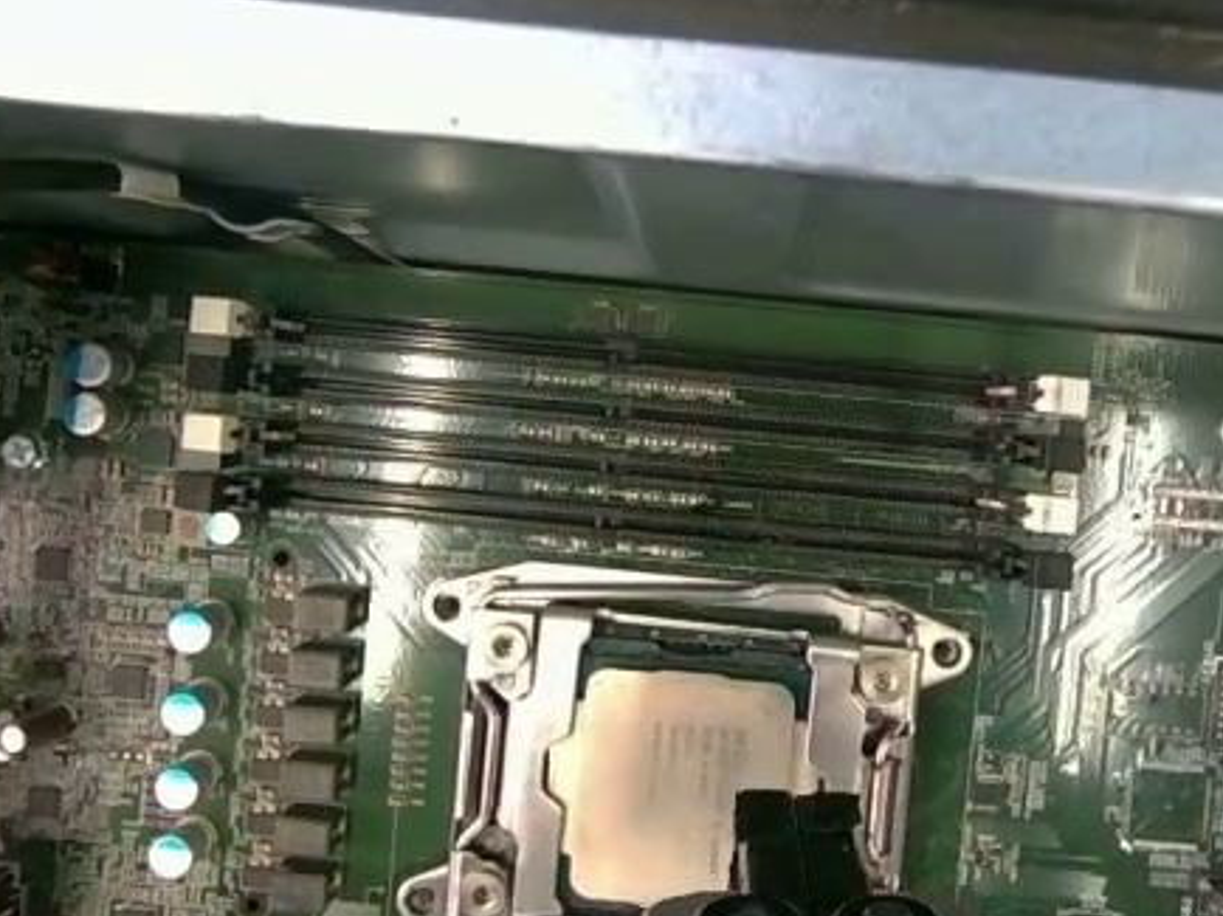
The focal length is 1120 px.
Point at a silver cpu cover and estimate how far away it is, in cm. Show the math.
Location: (632, 697)
Edges: (460, 749), (909, 784)
Size in the image = √((909 - 460)² + (784 - 749)²) = 450 px
Physical size ≈ 8.3 cm
Depth = focal length · physical size / size in the image = 1120 · 8.3 / 450 = 20.7 cm
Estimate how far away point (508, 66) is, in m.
0.061
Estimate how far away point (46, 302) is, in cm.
20.9
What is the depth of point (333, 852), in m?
0.208
